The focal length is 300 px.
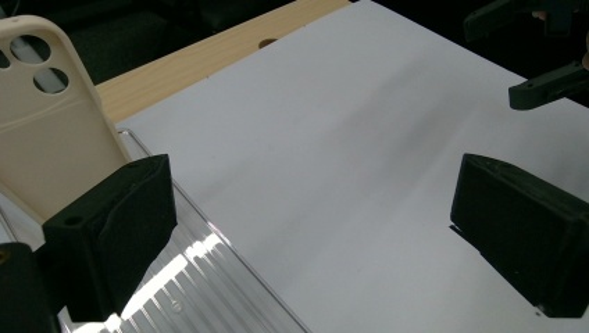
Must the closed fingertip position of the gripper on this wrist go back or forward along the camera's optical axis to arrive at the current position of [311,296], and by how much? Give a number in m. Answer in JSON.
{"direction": "forward", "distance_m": 0.147}

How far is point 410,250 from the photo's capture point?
29.7 cm

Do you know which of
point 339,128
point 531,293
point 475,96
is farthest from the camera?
point 475,96

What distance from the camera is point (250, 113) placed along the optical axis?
377 mm

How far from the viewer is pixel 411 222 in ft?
1.04

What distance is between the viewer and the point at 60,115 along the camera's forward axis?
0.20 meters

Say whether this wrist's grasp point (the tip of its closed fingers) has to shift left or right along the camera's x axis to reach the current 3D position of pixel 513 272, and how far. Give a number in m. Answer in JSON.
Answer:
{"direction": "right", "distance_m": 0.044}

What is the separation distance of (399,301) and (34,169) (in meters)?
0.31

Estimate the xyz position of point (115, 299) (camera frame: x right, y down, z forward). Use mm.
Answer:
(-39, 29, 65)

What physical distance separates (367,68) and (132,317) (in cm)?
42.6

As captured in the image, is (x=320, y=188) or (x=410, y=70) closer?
(x=320, y=188)

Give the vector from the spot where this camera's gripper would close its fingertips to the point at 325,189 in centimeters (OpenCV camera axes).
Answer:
(2.5, 1.7, 21.3)

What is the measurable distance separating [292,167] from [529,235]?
10.82 inches

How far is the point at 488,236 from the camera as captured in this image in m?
0.08

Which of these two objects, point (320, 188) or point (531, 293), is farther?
point (320, 188)

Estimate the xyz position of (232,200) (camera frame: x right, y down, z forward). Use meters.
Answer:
(-0.062, 0.034, 0.304)

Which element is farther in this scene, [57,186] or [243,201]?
[243,201]

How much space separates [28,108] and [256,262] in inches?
7.83

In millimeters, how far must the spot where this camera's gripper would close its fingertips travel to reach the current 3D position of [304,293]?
180

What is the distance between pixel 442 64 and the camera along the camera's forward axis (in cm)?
49.7

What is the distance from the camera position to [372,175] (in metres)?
0.34

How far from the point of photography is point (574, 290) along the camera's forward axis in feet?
0.21

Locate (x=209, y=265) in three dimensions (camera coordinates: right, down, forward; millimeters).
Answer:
(-74, 86, 264)

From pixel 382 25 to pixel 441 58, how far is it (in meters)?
0.12

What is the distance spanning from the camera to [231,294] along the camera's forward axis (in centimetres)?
25.2

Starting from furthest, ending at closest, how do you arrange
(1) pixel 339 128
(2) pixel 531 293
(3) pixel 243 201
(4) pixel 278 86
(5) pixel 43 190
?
(4) pixel 278 86 → (1) pixel 339 128 → (3) pixel 243 201 → (5) pixel 43 190 → (2) pixel 531 293

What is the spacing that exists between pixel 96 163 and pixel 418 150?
344 millimetres
